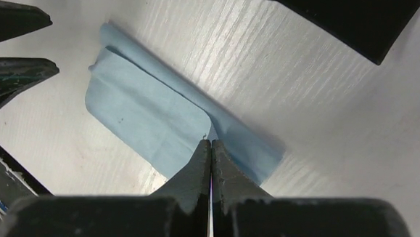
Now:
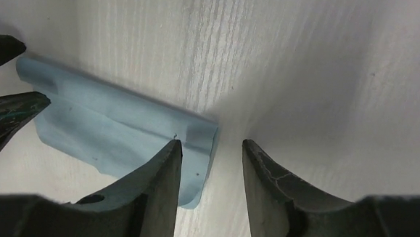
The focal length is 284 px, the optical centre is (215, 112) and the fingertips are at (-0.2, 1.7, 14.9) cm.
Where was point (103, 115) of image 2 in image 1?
[164, 105]
